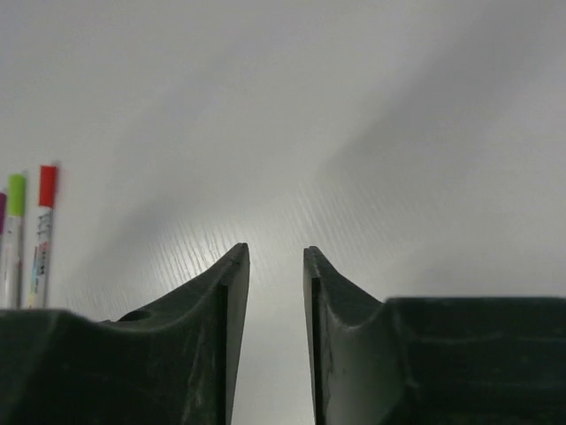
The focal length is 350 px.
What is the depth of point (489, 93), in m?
0.20
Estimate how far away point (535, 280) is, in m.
0.18
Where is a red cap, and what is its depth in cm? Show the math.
Location: (48, 176)
Endpoints: (46, 206), (49, 165)
Apparent size = √((49 - 46)² + (206 - 165)²) = 41 px
Real size ≈ 3.9 cm
Depth = focal length · real size / apparent size = 350 · 3.9 / 41 = 33.3 cm
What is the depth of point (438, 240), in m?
0.20
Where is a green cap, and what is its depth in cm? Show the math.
Location: (16, 181)
Endpoints: (15, 215), (17, 173)
Apparent size = √((17 - 15)² + (215 - 173)²) = 42 px
Real size ≈ 4.2 cm
Depth = focal length · real size / apparent size = 350 · 4.2 / 42 = 35.0 cm
